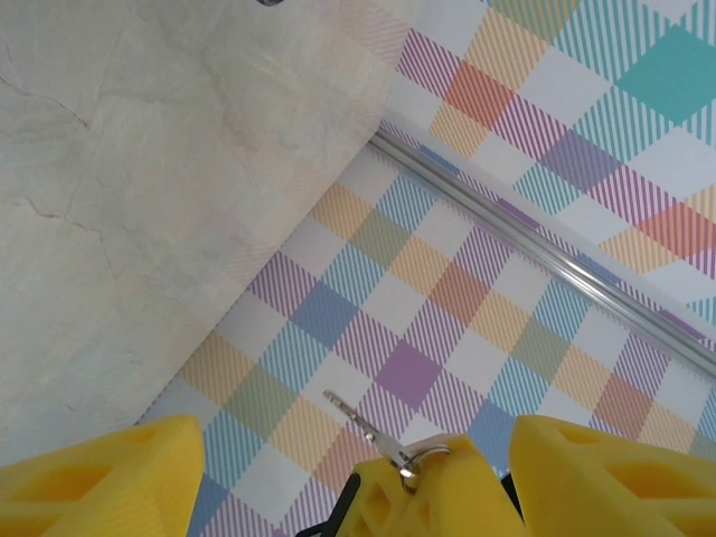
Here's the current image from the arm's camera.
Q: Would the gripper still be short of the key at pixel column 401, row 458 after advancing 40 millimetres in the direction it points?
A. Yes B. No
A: B.
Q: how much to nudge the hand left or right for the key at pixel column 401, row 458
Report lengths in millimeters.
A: Right by 13 millimetres.
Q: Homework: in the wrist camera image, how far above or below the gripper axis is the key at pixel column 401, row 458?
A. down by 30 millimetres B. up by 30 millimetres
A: A.
